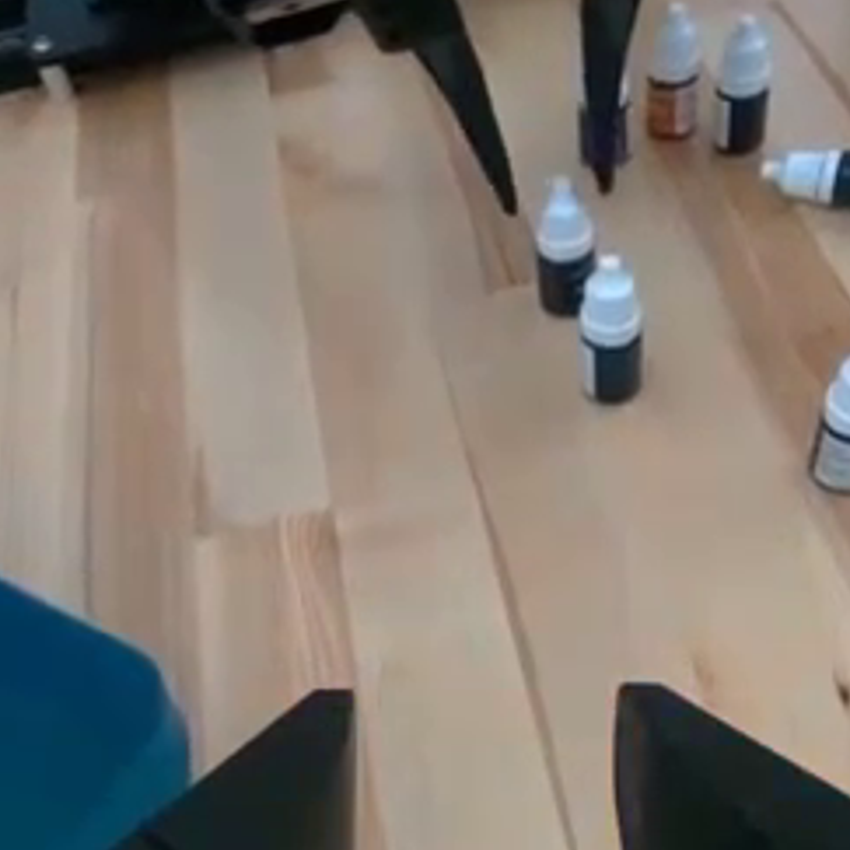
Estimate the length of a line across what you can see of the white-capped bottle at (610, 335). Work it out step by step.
True size ≈ 4.6 cm
Endpoints: (610, 257), (610, 404)
Apparent size = 404 − 257 = 147 px
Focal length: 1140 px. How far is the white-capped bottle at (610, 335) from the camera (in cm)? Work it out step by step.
Depth = focal length × true size / apparent size = 1140 × 4.6 / 147 = 35.7 cm
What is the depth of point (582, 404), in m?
0.358
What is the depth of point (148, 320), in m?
0.417
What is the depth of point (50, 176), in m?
0.485
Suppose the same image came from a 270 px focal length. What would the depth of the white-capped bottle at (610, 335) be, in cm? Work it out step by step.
Depth = focal length × true size / apparent size = 270 × 4.6 / 147 = 8.4 cm
